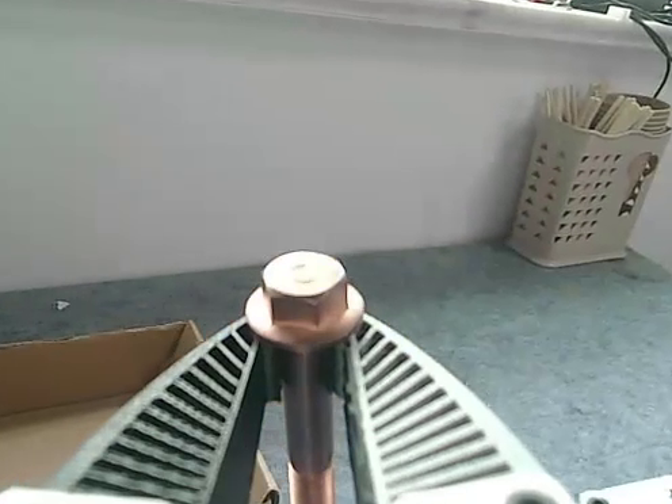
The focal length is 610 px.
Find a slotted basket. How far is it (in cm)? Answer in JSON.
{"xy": [590, 178], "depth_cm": 63.7}
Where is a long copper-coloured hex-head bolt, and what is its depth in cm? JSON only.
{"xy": [304, 310], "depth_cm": 11.4}
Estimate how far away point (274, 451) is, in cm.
37.9
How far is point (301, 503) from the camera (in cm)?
14.0
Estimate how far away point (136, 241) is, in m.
0.527
